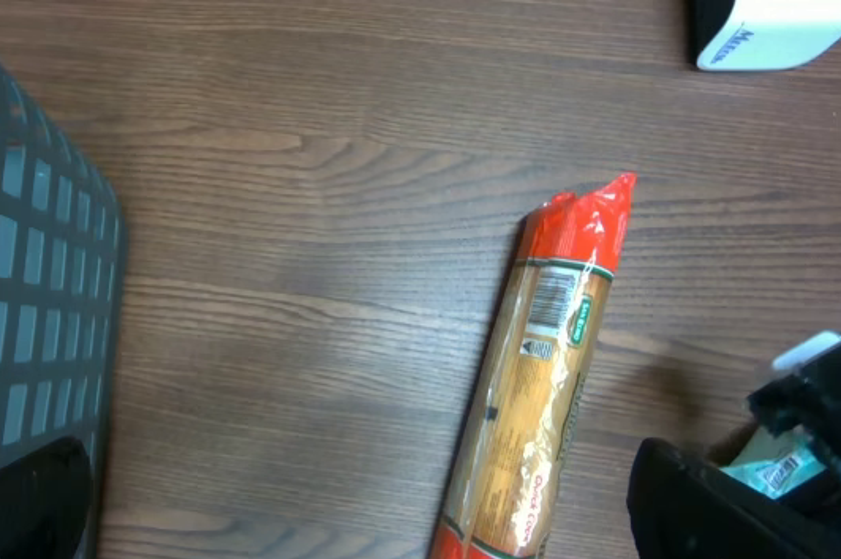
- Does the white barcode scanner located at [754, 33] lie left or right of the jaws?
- right
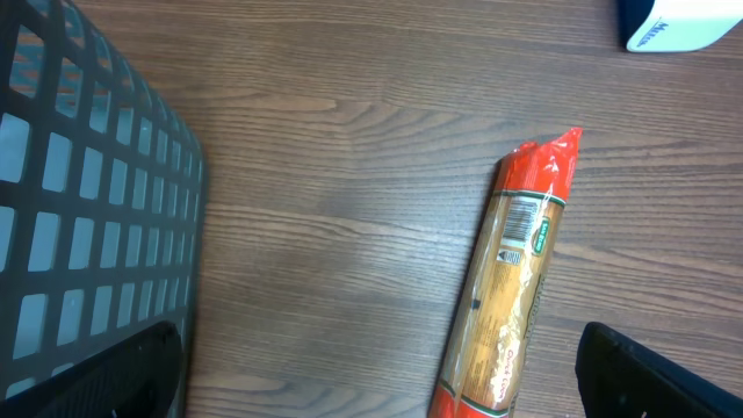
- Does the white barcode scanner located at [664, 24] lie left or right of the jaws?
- right
